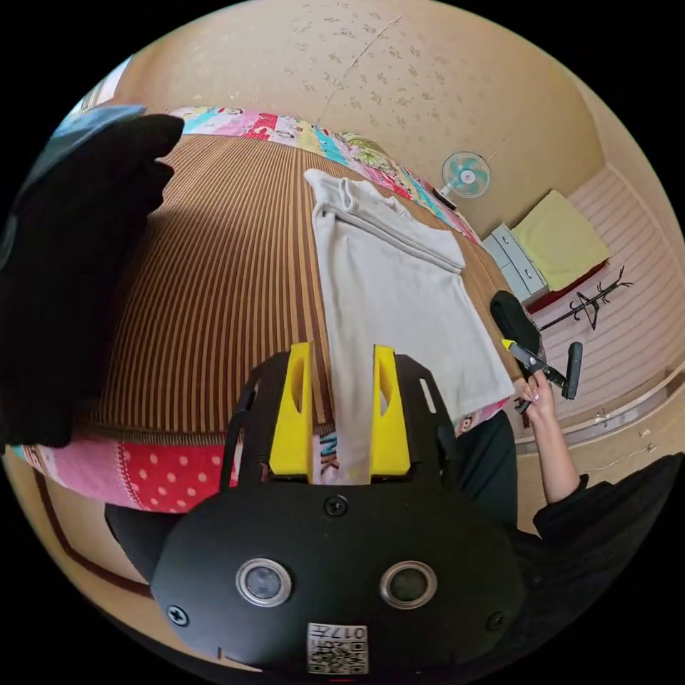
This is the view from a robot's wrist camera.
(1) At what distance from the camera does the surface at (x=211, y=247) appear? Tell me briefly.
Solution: Around 21.8 cm.
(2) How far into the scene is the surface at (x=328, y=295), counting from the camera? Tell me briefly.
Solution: Looks like 27.3 cm.
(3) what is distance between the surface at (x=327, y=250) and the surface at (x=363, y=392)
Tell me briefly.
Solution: roughly 23.4 cm
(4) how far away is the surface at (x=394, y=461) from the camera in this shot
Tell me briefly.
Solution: I'd say 6.4 cm.
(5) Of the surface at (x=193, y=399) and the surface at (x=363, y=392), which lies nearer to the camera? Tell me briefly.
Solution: The surface at (x=193, y=399).
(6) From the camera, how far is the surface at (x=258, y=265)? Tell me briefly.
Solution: It's roughly 24.4 cm from the lens.
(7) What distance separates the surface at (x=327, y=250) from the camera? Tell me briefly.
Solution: 31.2 cm.
